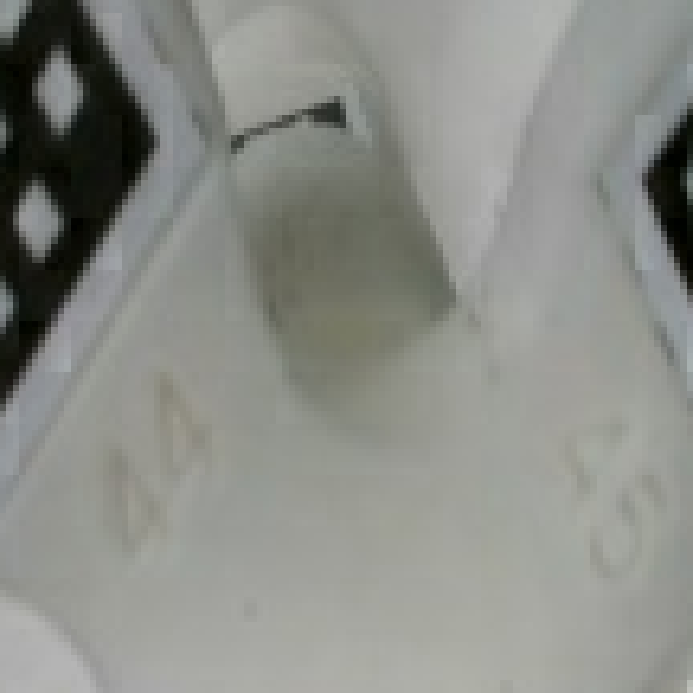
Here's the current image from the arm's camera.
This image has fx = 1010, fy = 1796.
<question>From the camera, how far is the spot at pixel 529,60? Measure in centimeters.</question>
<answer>It's about 19.3 centimeters away.</answer>
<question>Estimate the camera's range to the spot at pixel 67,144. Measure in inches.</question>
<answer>Roughly 2.8 inches.</answer>
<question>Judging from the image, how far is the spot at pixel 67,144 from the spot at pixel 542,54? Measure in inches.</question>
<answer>The distance is about 5.4 inches.</answer>
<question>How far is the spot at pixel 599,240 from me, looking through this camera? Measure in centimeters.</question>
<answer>Approximately 7.8 centimeters.</answer>
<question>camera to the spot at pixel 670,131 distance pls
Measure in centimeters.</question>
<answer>Roughly 7.8 centimeters.</answer>
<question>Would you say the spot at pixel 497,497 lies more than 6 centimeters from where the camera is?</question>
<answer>Yes.</answer>
